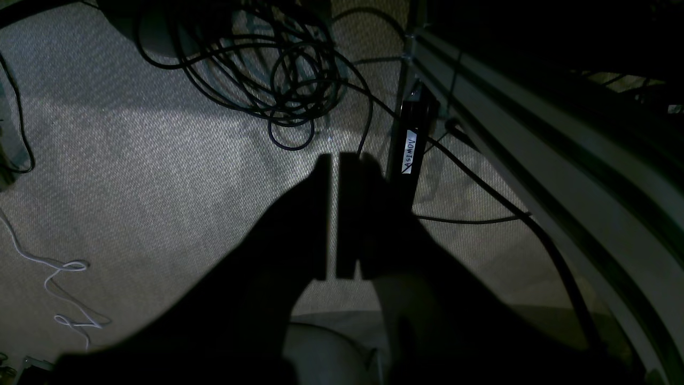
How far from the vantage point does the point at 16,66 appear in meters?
0.652

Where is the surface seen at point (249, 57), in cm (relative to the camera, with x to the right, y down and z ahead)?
(-22.8, -32.1, 67.2)

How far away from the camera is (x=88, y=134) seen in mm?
738

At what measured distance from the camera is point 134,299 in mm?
1116

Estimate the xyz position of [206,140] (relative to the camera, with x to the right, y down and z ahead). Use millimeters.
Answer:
(-364, -141, 744)

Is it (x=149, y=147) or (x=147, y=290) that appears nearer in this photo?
(x=149, y=147)

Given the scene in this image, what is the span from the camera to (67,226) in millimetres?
919

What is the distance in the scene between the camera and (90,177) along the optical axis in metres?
0.812

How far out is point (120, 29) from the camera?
60.8 cm

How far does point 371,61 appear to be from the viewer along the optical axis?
2.249 ft

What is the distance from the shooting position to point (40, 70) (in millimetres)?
657

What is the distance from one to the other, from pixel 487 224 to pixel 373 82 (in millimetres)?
606

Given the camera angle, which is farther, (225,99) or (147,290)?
(147,290)

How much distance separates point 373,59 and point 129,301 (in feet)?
4.114

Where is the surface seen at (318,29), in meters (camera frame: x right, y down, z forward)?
(-0.066, -0.373, 0.650)

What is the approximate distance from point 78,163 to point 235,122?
0.477 m

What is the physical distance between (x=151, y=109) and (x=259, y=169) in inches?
11.41

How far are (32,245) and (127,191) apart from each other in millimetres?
493

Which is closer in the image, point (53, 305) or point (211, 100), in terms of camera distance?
point (211, 100)

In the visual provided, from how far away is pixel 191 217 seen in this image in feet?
2.900

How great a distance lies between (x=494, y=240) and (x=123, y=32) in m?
1.169
